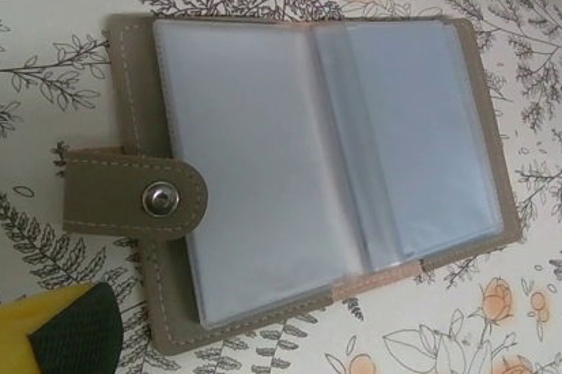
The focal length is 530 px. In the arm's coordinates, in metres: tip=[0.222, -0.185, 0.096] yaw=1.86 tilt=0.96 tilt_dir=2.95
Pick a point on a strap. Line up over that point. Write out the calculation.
Strap: at (129, 196)
Where the gripper would land: (215, 311)
Gap right in the picture: about -0.029 m
Gap up in the picture: about 0.028 m
Picture right, in the arm's axes = (cos(yaw), sin(yaw)) = (cos(1.86), sin(1.86)) = (-0.285, 0.958)
Picture up, in the arm's axes = (-sin(yaw), cos(yaw)) = (-0.958, -0.285)
Move = gap right * picture right + gap up * picture up = -0.029 * (-0.285, 0.958) + 0.028 * (-0.958, -0.285) = (-0.019, -0.036) m
Target = tip + move = (0.222, -0.185) + (-0.019, -0.036) = (0.203, -0.221) m
Length of the move = sqrt((-0.019)^2 + (-0.036)^2) = 0.041 m
Lined up already (within 0.02 m)? 0.041 >= 0.02, so no
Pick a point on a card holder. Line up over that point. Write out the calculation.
Card holder: at (315, 174)
Where the gripper would land: (215, 311)
Gap right in the picture: about 0.034 m
Gap up in the picture: about 0.044 m
Picture right, in the arm's axes = (cos(yaw), sin(yaw)) = (cos(1.86), sin(1.86)) = (-0.285, 0.958)
Picture up, in the arm's axes = (-sin(yaw), cos(yaw)) = (-0.958, -0.285)
Move = gap right * picture right + gap up * picture up = 0.034 * (-0.285, 0.958) + 0.044 * (-0.958, -0.285) = (-0.052, 0.020) m
Target = tip + move = (0.222, -0.185) + (-0.052, 0.020) = (0.170, -0.165) m
Length of the move = sqrt((-0.052)^2 + 0.020^2) = 0.056 m
Lined up already (within 0.02 m)? 0.056 >= 0.02, so no
